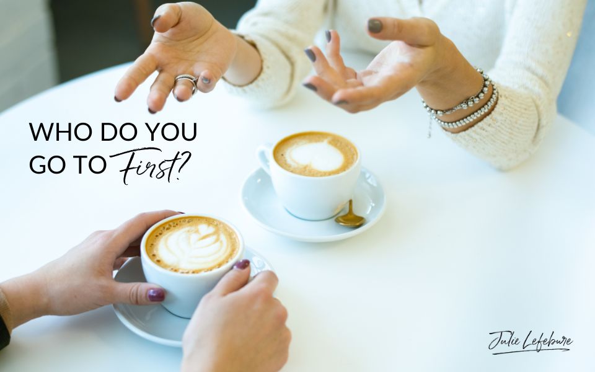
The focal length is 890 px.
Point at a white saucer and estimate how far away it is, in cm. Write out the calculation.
Position in the image: (158, 314)
Endpoints: (121, 321), (269, 264)
Span in the image = √((269 - 121)² + (321 - 264)²) = 159 px
True span ≈ 14.5 cm
Distance = focal length × true span / span in the image = 890 × 14.5 / 159 = 81.2 cm
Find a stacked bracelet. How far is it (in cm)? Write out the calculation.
Position in the image: (466, 105)
Endpoints: (436, 121), (497, 89)
Span in the image = √((497 - 436)² + (121 - 89)²) = 69 px
True span ≈ 7.8 cm
Distance = focal length × true span / span in the image = 890 × 7.8 / 69 = 100.6 cm
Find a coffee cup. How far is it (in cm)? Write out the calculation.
Position in the image: (189, 257)
Endpoints: (158, 284), (229, 222)
Span in the image = √((229 - 158)² + (284 - 222)²) = 94 px
True span ≈ 8.6 cm
Distance = focal length × true span / span in the image = 890 × 8.6 / 94 = 81.4 cm
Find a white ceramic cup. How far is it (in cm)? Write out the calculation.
Position in the image: (309, 187)
Endpoints: (261, 166), (350, 198)
Span in the image = √((350 - 261)² + (198 - 166)²) = 95 px
True span ≈ 9.8 cm
Distance = focal length × true span / span in the image = 890 × 9.8 / 95 = 91.8 cm
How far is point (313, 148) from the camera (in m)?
0.956
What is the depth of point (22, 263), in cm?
87.6
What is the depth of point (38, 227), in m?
0.922
